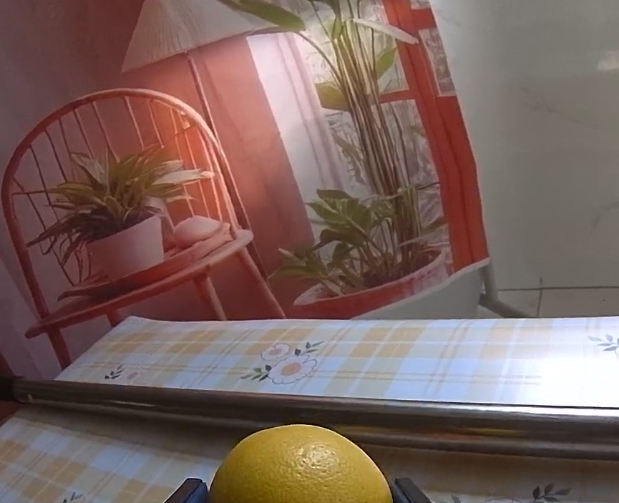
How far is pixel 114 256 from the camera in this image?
0.93 m

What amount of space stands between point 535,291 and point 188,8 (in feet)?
3.52

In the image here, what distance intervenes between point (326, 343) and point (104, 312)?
63.5 centimetres

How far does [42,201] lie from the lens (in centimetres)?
86.6

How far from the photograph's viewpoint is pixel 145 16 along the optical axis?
84.6 centimetres

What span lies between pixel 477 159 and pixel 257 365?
0.98m

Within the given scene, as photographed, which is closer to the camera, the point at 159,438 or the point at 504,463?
the point at 504,463

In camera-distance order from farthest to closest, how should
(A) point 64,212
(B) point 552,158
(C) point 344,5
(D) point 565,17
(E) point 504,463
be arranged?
(B) point 552,158
(D) point 565,17
(C) point 344,5
(A) point 64,212
(E) point 504,463

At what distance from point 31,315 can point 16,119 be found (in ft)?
1.19

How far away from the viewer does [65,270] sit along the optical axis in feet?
2.98

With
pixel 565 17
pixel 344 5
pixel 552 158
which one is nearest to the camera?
pixel 344 5

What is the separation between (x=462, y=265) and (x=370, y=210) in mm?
258

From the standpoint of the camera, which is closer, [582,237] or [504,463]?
[504,463]

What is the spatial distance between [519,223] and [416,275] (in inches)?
14.65

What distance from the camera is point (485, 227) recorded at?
1.28 m

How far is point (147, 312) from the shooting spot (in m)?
0.96

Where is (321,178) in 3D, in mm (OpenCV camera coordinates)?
(23, -140, 1018)

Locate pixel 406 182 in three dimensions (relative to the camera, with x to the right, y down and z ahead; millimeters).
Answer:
(193, -144, 1066)

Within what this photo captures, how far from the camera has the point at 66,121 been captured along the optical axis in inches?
33.45

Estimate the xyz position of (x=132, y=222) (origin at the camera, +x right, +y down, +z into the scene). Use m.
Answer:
(-0.314, -0.059, 0.924)

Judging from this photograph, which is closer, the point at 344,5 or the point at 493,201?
the point at 344,5

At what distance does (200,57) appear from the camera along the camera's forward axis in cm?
89.6

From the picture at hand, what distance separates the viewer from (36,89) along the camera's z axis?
0.82m
